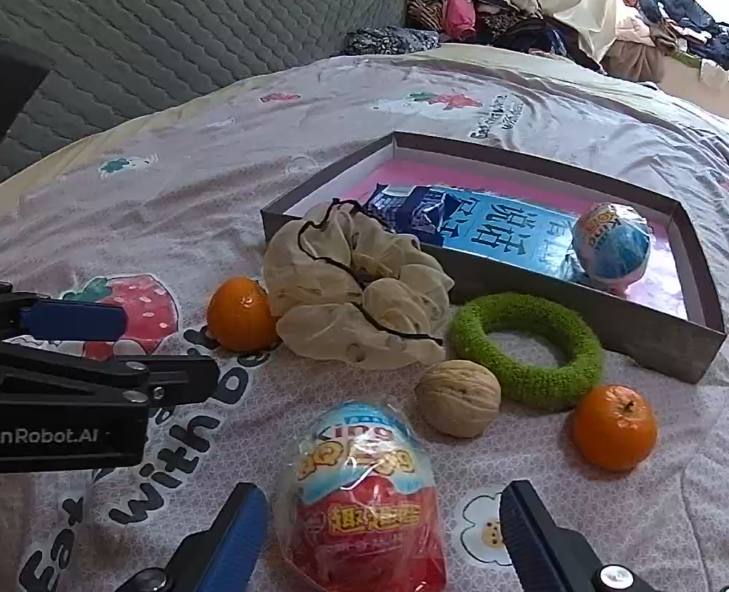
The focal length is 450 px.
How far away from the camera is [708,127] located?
893mm

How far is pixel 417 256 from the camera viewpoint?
0.220 metres

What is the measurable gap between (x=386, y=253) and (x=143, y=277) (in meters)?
0.174

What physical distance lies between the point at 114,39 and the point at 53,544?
0.860 meters

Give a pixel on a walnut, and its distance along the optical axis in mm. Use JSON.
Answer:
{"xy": [459, 399], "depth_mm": 168}

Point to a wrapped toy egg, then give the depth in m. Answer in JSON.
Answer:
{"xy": [612, 244], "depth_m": 0.239}

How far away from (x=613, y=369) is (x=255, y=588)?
0.204 meters

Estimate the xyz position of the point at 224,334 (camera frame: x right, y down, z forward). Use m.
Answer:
(-0.071, 0.018, 0.217)

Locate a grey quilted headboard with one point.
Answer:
(99, 11)

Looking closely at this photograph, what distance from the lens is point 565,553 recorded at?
75 millimetres

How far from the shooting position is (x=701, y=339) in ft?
0.631

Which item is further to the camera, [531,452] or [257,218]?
[257,218]

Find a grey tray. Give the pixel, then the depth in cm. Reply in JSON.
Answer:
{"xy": [667, 342], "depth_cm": 20.5}

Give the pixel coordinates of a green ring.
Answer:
[526,348]

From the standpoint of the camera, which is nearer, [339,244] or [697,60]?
[339,244]

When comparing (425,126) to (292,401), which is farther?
(425,126)

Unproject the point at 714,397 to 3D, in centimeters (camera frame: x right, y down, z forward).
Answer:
(20.0, 4.9, 19.3)

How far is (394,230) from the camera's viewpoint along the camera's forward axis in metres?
0.301

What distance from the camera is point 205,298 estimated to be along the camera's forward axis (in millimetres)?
266

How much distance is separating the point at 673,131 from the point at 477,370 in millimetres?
807

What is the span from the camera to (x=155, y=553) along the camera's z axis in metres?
0.132

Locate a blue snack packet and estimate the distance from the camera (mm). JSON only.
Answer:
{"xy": [412, 206], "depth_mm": 304}

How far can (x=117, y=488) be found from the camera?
158 mm
